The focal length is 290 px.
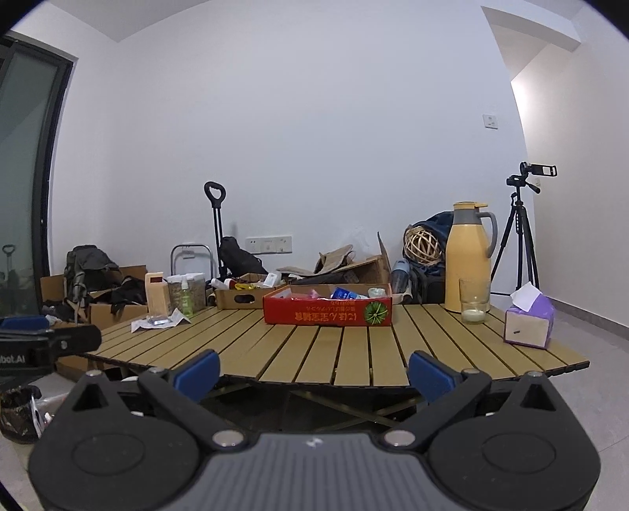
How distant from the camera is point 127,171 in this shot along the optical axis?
1576mm

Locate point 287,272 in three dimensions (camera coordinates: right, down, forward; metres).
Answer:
(-0.107, -0.047, 1.116)

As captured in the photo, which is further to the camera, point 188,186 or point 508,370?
point 188,186

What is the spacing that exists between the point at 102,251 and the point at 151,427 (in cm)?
205.0

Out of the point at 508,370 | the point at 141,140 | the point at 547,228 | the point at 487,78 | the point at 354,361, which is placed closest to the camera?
the point at 508,370

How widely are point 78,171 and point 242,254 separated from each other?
5.004ft

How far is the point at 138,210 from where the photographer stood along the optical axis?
1605mm

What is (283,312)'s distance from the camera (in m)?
0.73

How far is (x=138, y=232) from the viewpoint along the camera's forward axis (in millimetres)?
1624

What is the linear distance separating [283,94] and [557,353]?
5.492 ft

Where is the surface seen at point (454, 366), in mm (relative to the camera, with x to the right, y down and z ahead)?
(227, 133, 428)

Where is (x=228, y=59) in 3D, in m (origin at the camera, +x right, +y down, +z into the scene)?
(-0.546, -1.425, 1.380)

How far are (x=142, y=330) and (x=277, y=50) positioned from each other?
1.69 meters

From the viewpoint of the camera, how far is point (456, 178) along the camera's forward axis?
1.33 m

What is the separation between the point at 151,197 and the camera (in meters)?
1.58

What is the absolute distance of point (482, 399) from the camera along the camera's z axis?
2.98 inches

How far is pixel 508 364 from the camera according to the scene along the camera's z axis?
1.322 feet

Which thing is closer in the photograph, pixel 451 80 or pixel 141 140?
pixel 451 80

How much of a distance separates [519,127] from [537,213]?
1400mm

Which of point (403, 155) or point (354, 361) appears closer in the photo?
point (354, 361)

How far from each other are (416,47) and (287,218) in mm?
1312

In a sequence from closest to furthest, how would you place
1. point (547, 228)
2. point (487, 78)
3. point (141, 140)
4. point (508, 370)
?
point (508, 370) → point (487, 78) → point (141, 140) → point (547, 228)

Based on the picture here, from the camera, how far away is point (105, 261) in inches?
59.55
